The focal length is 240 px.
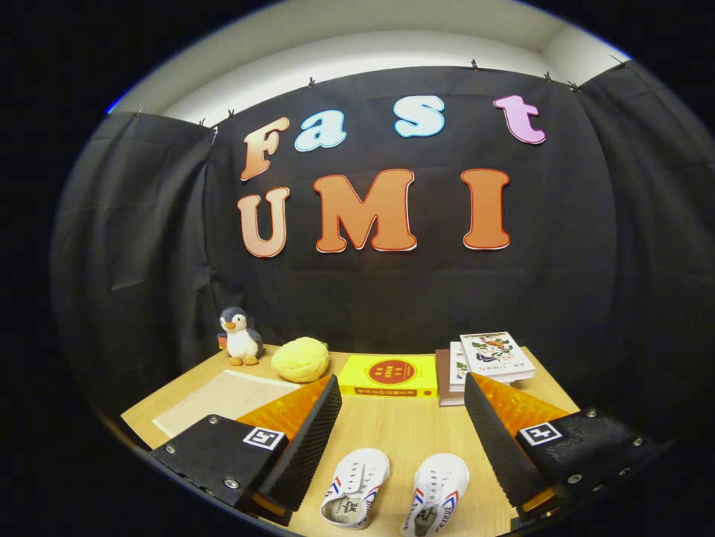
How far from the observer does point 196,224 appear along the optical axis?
1090 mm

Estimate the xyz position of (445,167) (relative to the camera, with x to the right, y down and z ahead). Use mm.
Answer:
(283, -402, 732)

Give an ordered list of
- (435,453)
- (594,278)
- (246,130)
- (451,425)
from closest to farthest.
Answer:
1. (435,453)
2. (451,425)
3. (594,278)
4. (246,130)

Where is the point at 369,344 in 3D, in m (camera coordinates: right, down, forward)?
(0.040, 0.337, 0.900)

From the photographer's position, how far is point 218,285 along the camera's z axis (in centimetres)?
113.3

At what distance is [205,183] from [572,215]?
1.753 m

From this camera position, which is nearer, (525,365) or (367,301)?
(525,365)

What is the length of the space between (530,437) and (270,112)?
1442 millimetres

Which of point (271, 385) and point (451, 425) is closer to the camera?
point (451, 425)

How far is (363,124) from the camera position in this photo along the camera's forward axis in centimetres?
80.4

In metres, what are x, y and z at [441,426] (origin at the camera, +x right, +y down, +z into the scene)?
(0.158, 0.378, 0.385)

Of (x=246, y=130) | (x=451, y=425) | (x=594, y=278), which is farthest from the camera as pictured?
(x=246, y=130)

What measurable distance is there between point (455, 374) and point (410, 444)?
0.227 metres

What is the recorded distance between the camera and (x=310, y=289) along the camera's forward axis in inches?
37.67

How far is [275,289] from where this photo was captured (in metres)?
1.022

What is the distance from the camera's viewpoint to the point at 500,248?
0.712 meters

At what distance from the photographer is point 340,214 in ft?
2.854

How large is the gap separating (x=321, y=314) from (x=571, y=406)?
911 millimetres

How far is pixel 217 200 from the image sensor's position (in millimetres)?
1092

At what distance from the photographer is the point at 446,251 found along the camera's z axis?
0.768 m

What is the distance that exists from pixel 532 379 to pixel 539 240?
0.524m

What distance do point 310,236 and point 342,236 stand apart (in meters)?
0.136

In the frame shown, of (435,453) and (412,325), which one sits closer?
(435,453)
